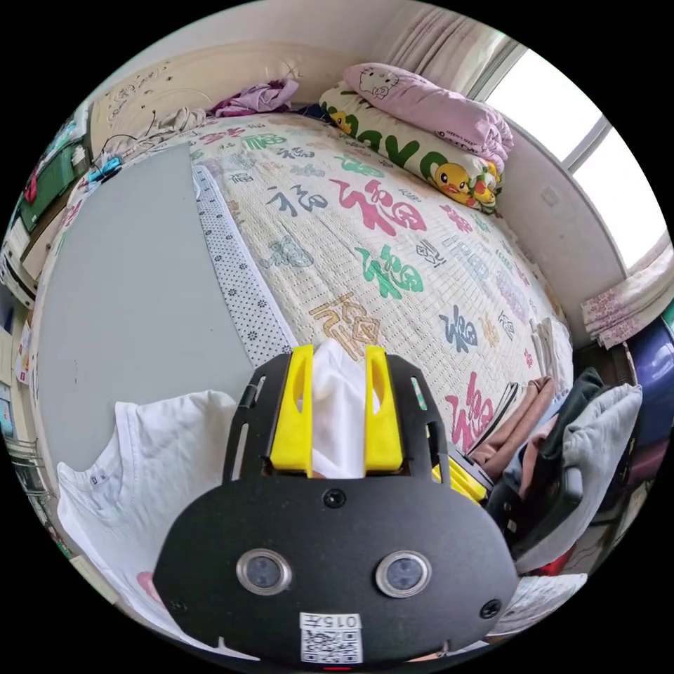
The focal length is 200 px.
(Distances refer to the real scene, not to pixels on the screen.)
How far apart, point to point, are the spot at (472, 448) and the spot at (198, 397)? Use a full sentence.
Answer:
The spot at (198, 397) lies at a distance from the spot at (472, 448) of about 38.0 cm.
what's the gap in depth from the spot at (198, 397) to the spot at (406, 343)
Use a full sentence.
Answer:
The range offset of the spot at (406, 343) beyond the spot at (198, 397) is 9.7 cm.
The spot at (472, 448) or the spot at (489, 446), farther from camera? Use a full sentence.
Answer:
Between the spot at (472, 448) and the spot at (489, 446), the one lying at greater depth is the spot at (472, 448).
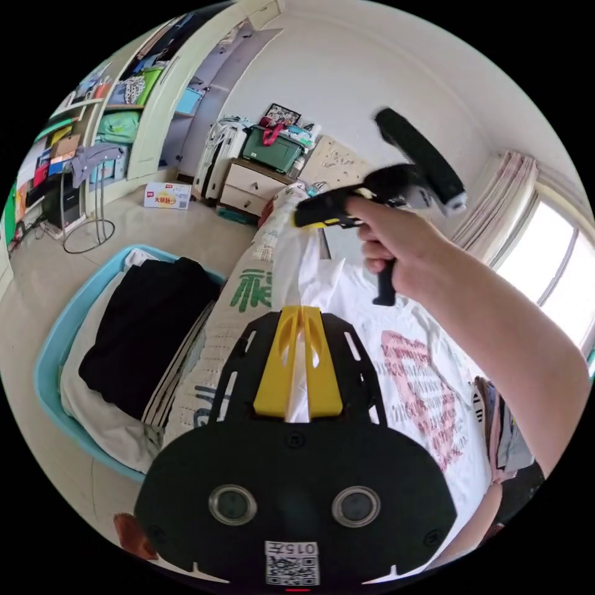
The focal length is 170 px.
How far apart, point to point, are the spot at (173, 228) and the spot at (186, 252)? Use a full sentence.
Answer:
The spot at (186, 252) lies at a distance from the spot at (173, 228) of about 30.9 cm.
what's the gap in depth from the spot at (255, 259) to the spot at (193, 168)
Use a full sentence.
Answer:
The range offset of the spot at (193, 168) beyond the spot at (255, 259) is 116.7 cm.
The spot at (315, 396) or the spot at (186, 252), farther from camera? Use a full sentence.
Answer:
Between the spot at (315, 396) and the spot at (186, 252), the one lying at greater depth is the spot at (186, 252).
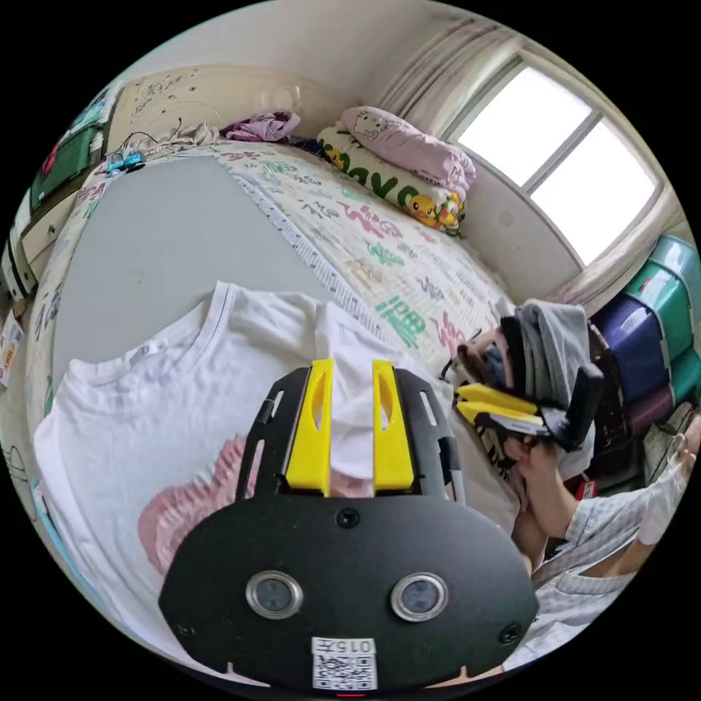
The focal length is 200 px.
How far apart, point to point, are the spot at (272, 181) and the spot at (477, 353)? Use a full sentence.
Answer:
The spot at (477, 353) lies at a distance from the spot at (272, 181) of about 80.0 cm.
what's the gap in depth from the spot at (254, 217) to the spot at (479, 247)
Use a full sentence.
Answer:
The range offset of the spot at (479, 247) beyond the spot at (254, 217) is 85.1 cm.
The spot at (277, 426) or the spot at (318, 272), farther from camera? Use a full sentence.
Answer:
Between the spot at (277, 426) and the spot at (318, 272), the one lying at greater depth is the spot at (318, 272).
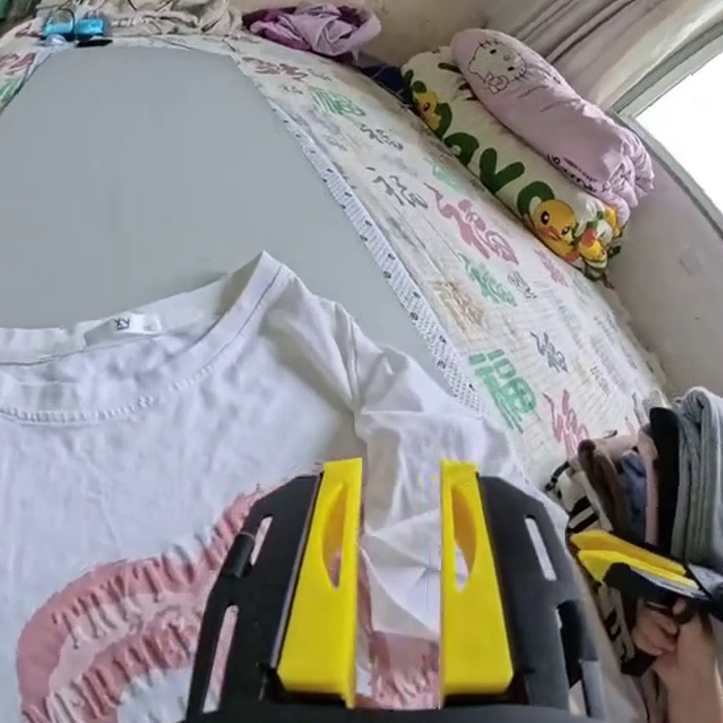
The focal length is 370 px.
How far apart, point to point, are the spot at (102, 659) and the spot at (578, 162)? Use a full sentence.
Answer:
The spot at (578, 162) lies at a distance from the spot at (102, 659) of about 132.8 cm.
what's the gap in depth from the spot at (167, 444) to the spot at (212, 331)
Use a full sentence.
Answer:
The range offset of the spot at (212, 331) beyond the spot at (167, 444) is 6.2 cm.
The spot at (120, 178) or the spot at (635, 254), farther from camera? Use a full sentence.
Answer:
Between the spot at (120, 178) and the spot at (635, 254), the one lying at greater depth is the spot at (635, 254).
